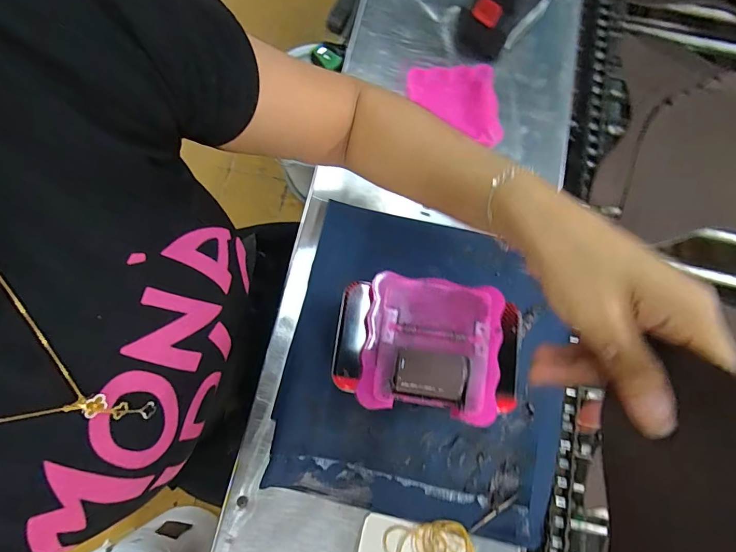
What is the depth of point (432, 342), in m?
0.31
